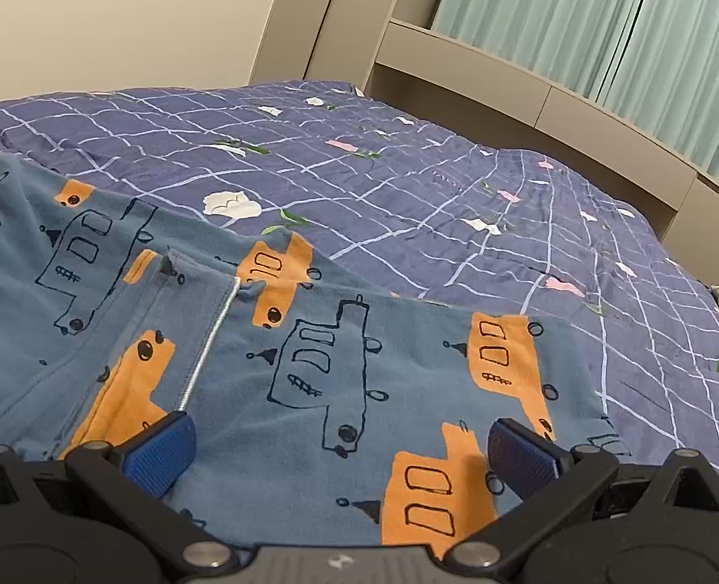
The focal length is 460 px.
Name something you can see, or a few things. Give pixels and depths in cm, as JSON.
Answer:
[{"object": "pants", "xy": [274, 369], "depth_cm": 18.0}, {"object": "beige headboard shelf", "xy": [552, 105], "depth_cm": 155.2}]

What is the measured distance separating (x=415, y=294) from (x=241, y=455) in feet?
0.62

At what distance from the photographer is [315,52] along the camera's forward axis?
1.78m

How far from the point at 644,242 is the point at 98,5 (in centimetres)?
159.8

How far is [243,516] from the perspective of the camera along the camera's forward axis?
0.383ft

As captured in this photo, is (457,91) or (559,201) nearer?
(559,201)

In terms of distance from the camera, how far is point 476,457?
156 millimetres

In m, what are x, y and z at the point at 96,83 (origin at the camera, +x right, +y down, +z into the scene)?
(-0.849, -0.693, 1.206)

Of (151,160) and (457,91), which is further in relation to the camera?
(457,91)

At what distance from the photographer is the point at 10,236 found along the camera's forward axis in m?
0.18

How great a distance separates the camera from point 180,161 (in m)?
0.37

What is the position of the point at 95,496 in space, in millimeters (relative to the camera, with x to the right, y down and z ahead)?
(-46, 35, 64)

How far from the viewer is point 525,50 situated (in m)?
1.88

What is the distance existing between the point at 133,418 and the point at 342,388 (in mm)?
81

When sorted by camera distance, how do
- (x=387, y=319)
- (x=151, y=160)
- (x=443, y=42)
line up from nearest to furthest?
1. (x=387, y=319)
2. (x=151, y=160)
3. (x=443, y=42)

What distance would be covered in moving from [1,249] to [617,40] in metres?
2.37

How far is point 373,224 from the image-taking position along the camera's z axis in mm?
387

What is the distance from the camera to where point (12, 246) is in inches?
7.09
